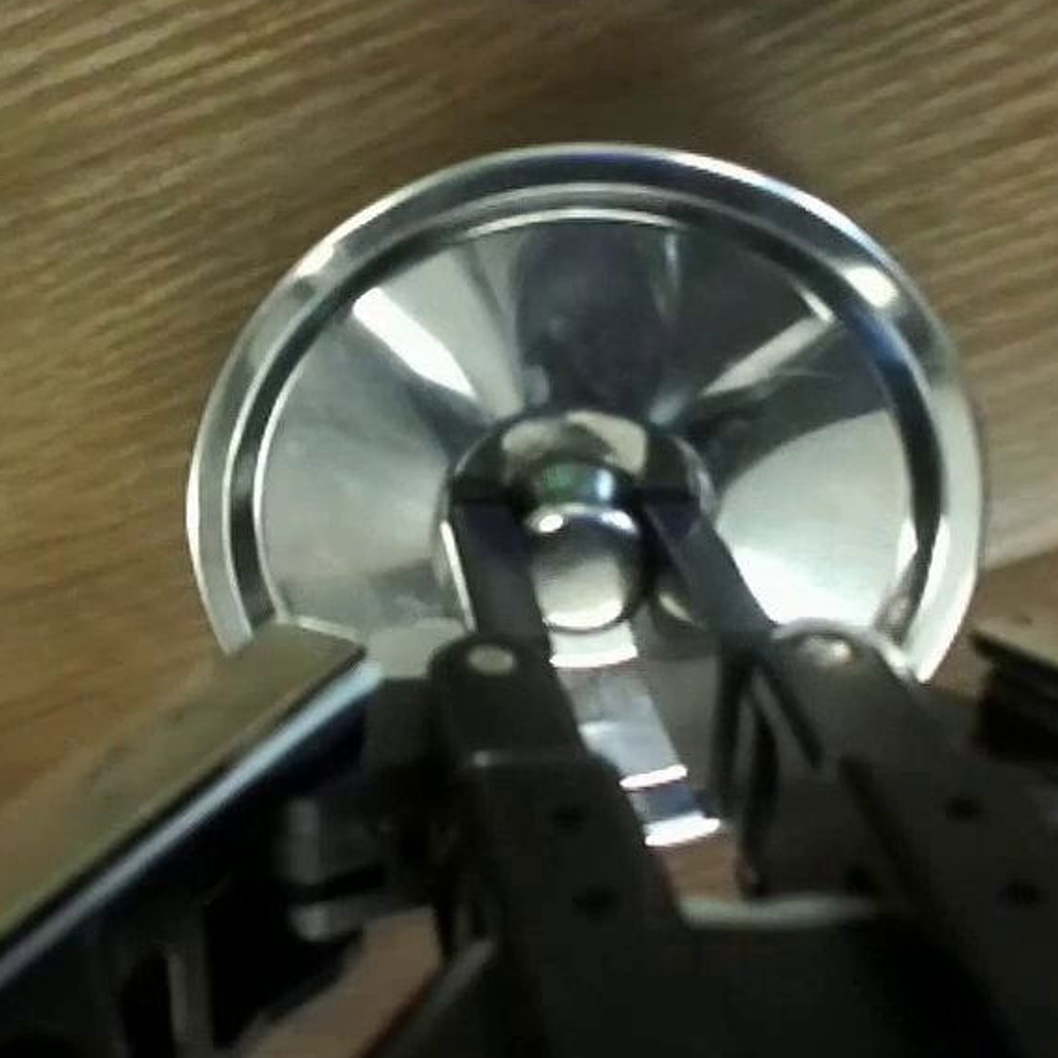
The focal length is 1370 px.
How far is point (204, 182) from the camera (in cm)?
18.3
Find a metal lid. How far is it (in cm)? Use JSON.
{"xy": [599, 300], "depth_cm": 17.1}
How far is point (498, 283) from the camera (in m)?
0.171
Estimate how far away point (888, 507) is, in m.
0.179
